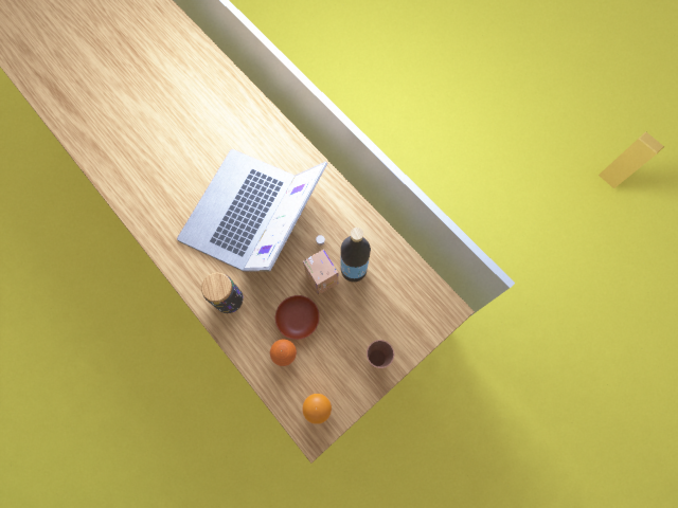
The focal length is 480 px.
- At what distance from the camera does the cup near (380, 354) appear? Tell me briefly.
- That's 132 centimetres.
- I'd like to know which is nearer the camera: the bottle near (355, 256) or the spot at (261, 235). Tell me briefly.
- The bottle near (355, 256), it seems.
- Which is farther from the spot the photo was taken from, the bowl near (297, 316) or the spot at (264, 432)? Tell me briefly.
- That would be the spot at (264, 432).
